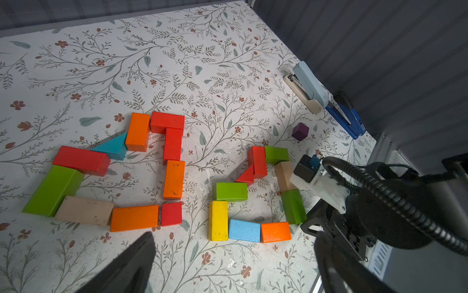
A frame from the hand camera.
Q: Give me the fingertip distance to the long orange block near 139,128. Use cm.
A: 26.8 centimetres
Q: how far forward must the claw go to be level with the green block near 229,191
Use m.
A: 0.168 metres
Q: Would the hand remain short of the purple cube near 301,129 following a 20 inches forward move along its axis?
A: nope
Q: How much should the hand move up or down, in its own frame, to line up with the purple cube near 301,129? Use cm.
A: down by 6.8 centimetres
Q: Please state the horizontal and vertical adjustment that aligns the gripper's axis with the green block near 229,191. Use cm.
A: left by 0.7 centimetres / down by 11.5 centimetres
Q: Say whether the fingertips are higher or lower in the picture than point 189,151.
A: lower
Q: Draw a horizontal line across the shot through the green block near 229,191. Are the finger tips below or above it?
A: below
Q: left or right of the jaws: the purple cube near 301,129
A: right
